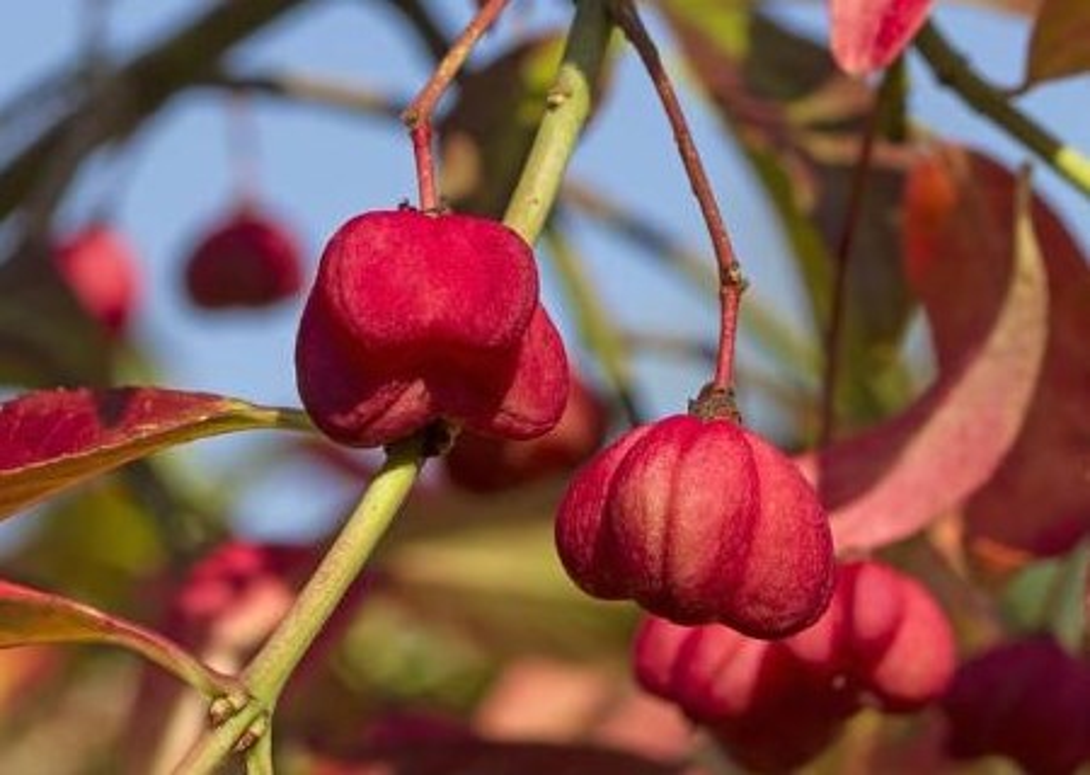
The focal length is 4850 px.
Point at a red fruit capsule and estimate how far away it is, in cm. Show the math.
Position in the image: (427, 333)
Endpoints: (303, 316), (563, 349)
Size in the image = sqrt((563 - 303)^2 + (349 - 316)^2) = 262 px
Real size ≈ 1.3 cm
Distance from the camera = focal length * real size / size in the image = 4850 * 1.3 / 262 = 24.1 cm
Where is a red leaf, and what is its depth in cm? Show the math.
Position in the image: (943, 425)
Endpoints: (839, 550), (1045, 284)
Size in the image = sqrt((1045 - 839)^2 + (550 - 284)^2) = 336 px
Real size ≈ 1.9 cm
Distance from the camera = focal length * real size / size in the image = 4850 * 1.9 / 336 = 27.4 cm
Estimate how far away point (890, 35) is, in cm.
25.4
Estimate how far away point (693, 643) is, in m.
0.27
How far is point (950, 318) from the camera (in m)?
0.29
